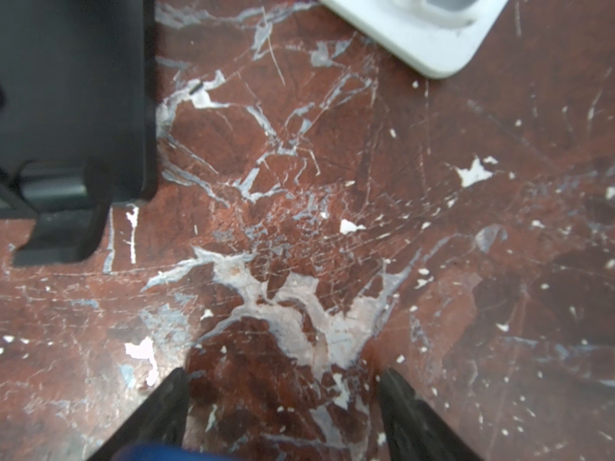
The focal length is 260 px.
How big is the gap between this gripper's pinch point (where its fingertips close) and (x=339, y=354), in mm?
22

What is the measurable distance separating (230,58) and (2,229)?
105mm

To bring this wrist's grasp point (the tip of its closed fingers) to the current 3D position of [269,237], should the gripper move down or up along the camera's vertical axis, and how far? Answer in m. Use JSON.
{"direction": "up", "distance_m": 0.049}

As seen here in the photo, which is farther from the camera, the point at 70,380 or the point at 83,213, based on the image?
the point at 70,380

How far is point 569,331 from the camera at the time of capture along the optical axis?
0.107 metres

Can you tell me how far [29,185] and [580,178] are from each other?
0.588 feet

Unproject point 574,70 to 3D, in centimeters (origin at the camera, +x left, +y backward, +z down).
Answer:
(-9.8, -10.7, -5.5)

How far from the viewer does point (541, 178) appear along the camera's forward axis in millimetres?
106

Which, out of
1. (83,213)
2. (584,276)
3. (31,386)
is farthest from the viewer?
(584,276)

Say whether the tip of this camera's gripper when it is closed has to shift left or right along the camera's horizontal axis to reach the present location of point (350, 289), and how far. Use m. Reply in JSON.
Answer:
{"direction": "right", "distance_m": 0.025}

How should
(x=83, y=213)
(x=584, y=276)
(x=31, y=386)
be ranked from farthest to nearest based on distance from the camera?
(x=584, y=276) → (x=31, y=386) → (x=83, y=213)

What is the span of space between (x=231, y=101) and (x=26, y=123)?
76 mm

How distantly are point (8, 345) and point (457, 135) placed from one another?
0.185m

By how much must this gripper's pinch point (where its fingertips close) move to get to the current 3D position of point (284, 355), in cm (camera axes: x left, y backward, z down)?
(0.0, -0.2, -0.8)

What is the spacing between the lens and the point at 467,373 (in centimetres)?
10.3

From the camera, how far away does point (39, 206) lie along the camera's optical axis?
0.062 metres

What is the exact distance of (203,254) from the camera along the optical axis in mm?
94

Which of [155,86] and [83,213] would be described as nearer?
[83,213]

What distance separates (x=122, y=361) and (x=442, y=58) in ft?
0.499

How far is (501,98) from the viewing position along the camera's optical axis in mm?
104

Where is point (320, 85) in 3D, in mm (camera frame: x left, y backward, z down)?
(-4, -98, -50)

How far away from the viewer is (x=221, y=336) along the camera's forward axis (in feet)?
0.309

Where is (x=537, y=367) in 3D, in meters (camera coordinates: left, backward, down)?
(-0.085, -0.106, 0.048)

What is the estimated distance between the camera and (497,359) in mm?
104

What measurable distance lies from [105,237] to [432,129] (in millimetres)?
128

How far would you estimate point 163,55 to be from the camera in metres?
0.092
